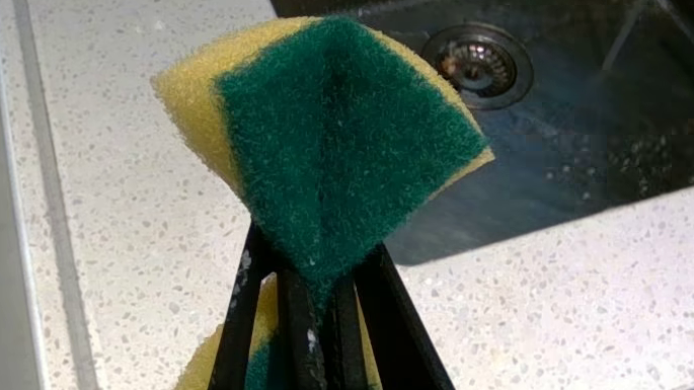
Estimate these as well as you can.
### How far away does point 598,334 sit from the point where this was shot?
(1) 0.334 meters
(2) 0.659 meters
(1)

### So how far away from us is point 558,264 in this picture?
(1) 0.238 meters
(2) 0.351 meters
(2)

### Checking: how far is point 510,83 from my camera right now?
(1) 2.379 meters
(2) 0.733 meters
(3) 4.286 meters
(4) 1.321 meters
(2)

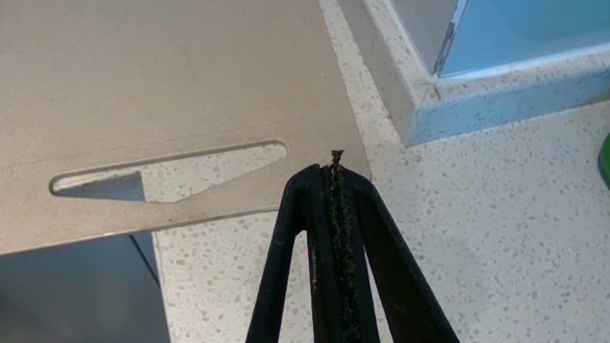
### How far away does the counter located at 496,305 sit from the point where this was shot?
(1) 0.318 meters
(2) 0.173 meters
(1)

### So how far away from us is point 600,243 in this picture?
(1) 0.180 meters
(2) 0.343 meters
(2)

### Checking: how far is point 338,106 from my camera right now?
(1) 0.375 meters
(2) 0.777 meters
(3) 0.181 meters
(1)

